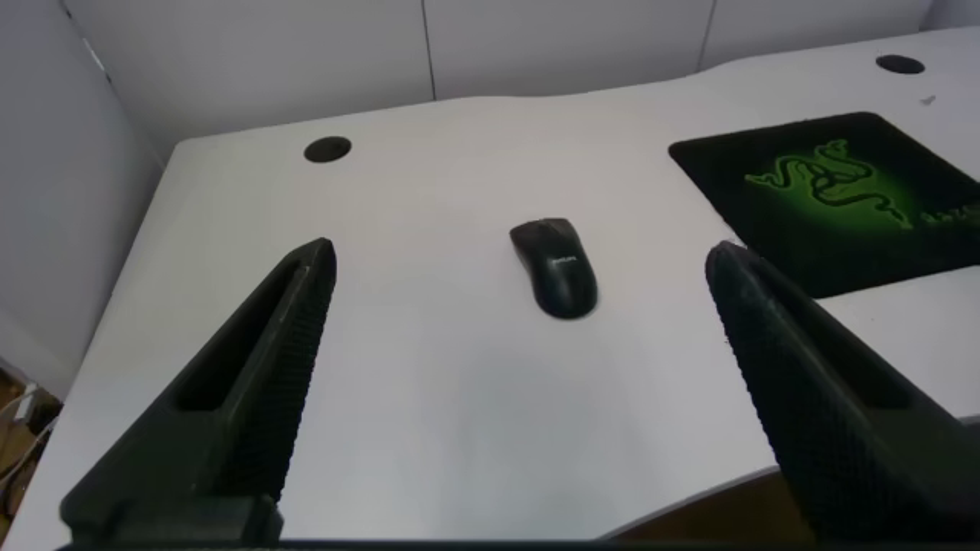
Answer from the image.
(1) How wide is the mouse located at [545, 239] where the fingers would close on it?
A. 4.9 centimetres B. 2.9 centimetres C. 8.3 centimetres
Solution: A.
